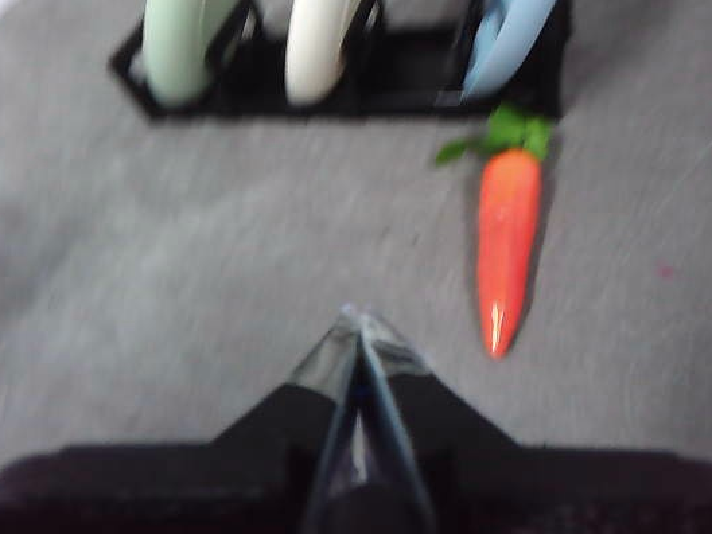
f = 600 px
Operator: Compared with the jaws, is the carrot seen at [516, 139] on the left or the right?
Robot: right
Operator: Given the gripper's current pointing direction, how far ahead of the fingertips is the carrot seen at [516, 139]? Give it in centimeters.
Robot: 30.2 centimetres
